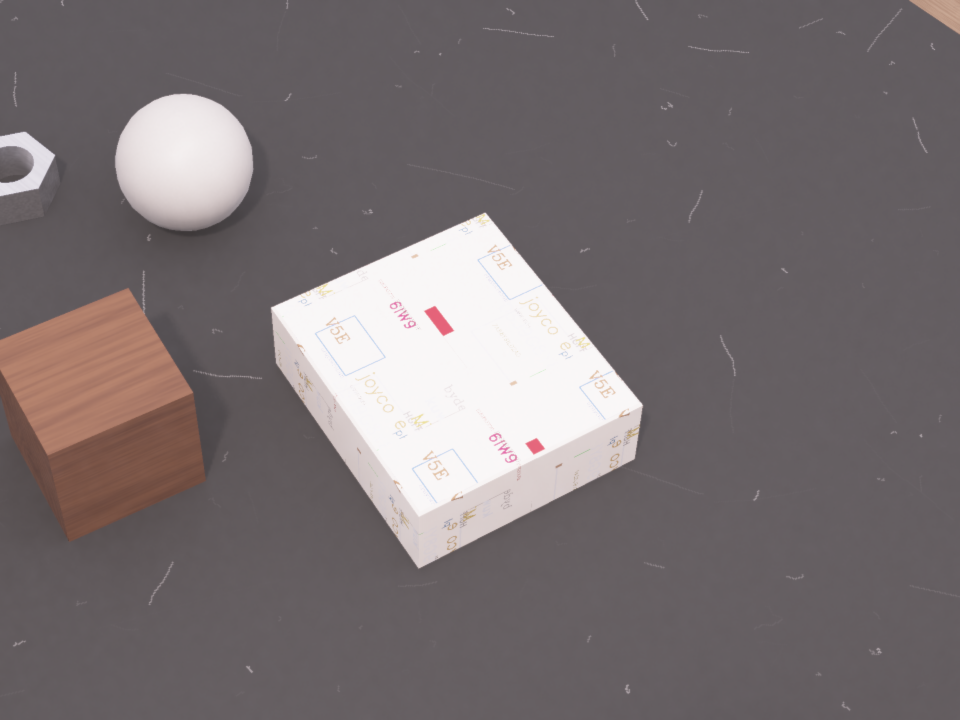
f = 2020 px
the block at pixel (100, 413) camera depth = 22 inches.
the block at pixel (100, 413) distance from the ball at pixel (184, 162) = 4 inches.
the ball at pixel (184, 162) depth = 24 inches.
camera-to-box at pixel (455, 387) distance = 23 inches.
